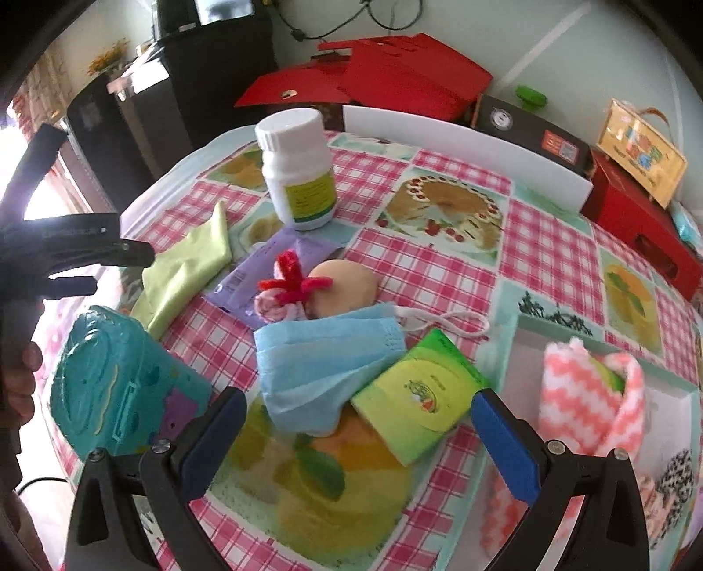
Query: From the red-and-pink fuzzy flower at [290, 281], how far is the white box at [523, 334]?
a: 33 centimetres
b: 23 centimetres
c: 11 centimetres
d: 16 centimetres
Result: d: 16 centimetres
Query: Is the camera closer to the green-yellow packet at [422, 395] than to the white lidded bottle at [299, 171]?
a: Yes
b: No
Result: a: Yes
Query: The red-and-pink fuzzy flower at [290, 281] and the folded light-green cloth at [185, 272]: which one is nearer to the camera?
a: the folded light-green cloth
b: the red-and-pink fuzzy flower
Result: b: the red-and-pink fuzzy flower
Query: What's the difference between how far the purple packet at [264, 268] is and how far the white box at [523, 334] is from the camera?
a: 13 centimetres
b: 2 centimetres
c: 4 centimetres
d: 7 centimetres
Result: c: 4 centimetres
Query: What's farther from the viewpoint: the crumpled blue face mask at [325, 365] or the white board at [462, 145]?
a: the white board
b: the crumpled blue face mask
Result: a: the white board
